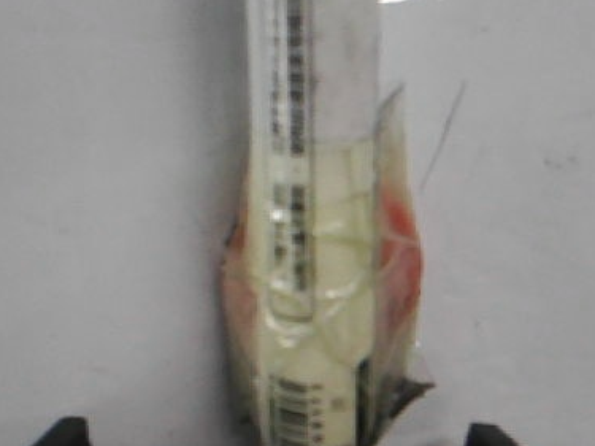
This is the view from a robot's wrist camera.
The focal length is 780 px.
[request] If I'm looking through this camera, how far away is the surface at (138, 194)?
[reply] 11.2 cm
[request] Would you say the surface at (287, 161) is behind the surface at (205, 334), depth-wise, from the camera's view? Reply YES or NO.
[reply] NO
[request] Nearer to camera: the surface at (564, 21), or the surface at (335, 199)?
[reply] the surface at (335, 199)
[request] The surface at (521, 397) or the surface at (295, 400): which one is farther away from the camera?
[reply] the surface at (521, 397)
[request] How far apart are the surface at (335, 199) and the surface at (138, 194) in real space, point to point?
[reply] 3.4 cm
